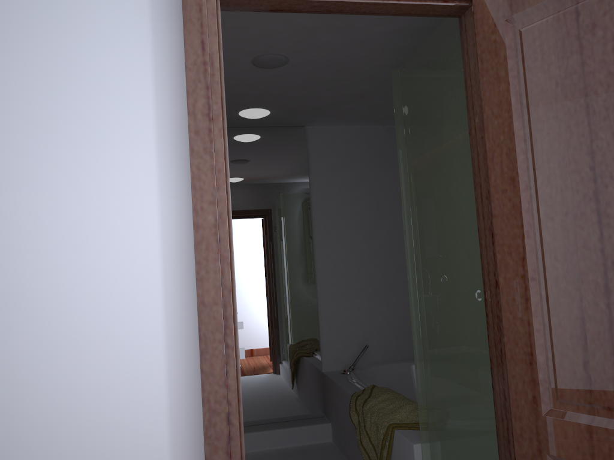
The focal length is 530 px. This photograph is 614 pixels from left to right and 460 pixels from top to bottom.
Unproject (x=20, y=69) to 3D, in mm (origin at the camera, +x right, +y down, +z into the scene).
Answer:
(-669, -375, 1240)

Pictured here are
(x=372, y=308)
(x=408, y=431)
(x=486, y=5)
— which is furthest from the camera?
(x=372, y=308)

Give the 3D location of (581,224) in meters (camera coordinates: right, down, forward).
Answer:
(0.62, -0.01, 1.19)

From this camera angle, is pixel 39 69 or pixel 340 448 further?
pixel 340 448

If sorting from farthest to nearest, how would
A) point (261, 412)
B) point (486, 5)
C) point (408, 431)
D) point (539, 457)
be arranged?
point (261, 412)
point (408, 431)
point (486, 5)
point (539, 457)

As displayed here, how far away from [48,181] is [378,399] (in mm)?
2135

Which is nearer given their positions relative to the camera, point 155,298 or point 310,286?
point 155,298

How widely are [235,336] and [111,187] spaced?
18.0 inches

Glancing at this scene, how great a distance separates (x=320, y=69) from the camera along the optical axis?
9.71ft

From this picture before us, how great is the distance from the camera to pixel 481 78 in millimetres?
1398

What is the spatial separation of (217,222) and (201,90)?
0.32 metres

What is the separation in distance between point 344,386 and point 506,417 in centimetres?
212

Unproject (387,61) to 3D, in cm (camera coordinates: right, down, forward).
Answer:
(44, -92, 292)

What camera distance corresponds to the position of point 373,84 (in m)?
3.26

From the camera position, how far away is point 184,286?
1.27 metres

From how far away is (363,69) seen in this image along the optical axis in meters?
3.00

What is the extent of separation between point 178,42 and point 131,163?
12.8 inches

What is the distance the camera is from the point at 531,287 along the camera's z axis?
4.23 feet

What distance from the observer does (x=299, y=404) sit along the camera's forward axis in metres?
3.89

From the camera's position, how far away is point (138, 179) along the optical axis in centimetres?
127

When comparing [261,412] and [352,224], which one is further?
[352,224]

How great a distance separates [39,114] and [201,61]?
40 centimetres

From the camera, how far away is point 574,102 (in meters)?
1.21
